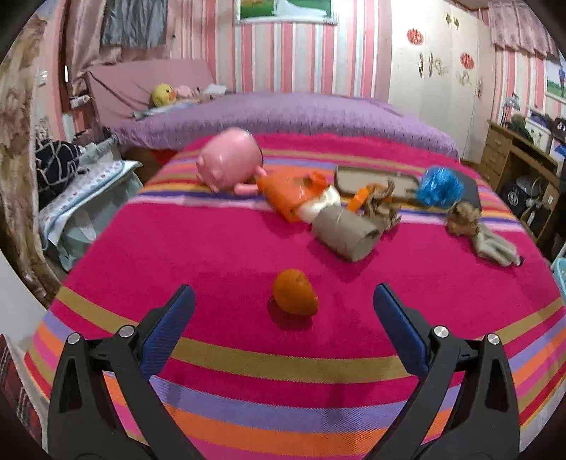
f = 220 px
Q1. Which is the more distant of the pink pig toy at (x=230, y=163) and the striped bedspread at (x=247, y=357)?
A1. pink pig toy

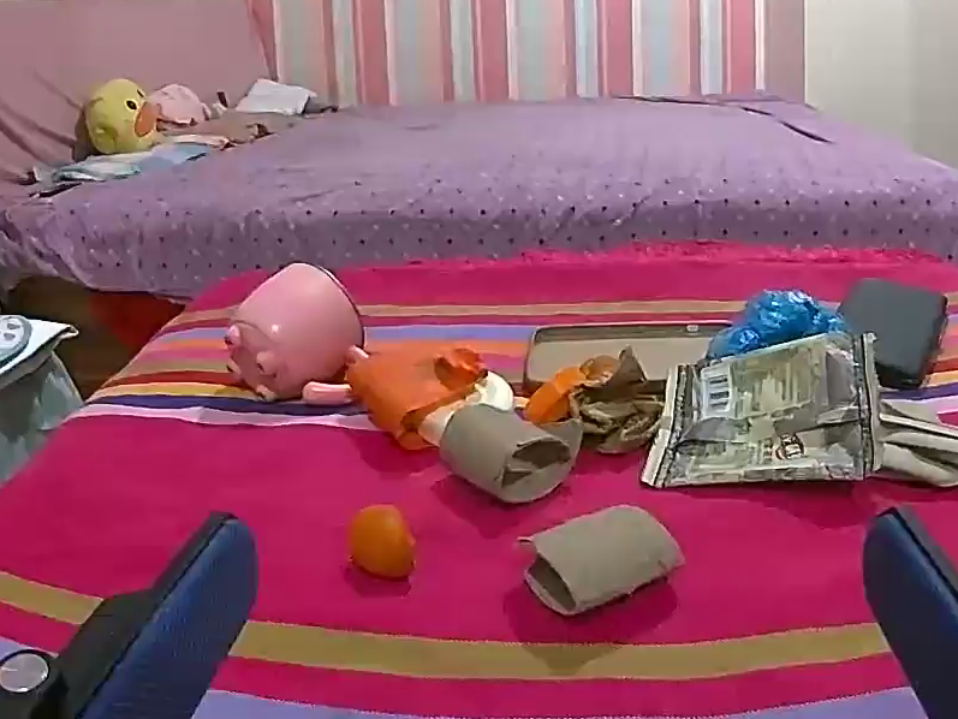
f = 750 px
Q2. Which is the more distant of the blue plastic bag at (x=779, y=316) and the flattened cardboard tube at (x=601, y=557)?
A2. blue plastic bag

